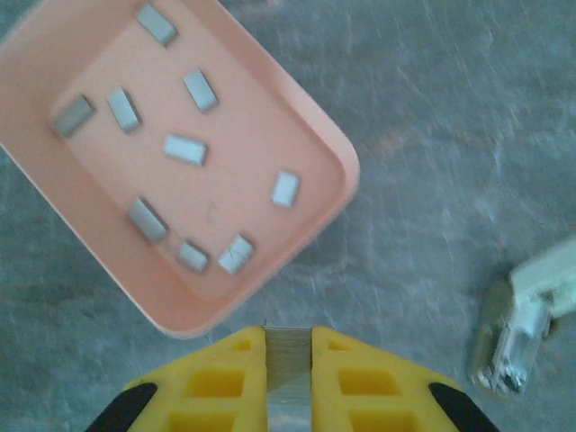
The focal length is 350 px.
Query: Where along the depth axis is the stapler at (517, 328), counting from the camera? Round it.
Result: Maybe 18 cm.
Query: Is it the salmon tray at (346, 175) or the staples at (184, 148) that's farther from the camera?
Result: It would be the staples.
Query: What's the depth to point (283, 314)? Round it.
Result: I'd say 21 cm.
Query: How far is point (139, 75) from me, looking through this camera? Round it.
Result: Maybe 22 cm.
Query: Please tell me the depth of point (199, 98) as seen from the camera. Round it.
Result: The depth is 21 cm.
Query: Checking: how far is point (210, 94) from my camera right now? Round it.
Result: It's about 21 cm away.
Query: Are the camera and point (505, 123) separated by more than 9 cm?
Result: Yes
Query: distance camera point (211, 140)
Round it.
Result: Point (211, 140) sits about 21 cm away.
